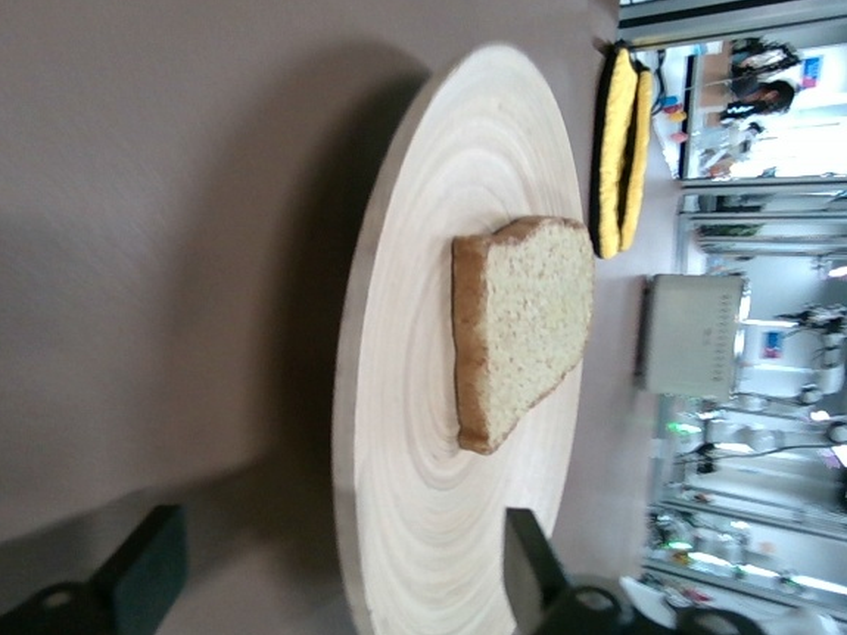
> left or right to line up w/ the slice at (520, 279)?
Right.
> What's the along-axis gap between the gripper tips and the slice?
6.1 inches.
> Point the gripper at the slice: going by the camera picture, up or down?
Up.
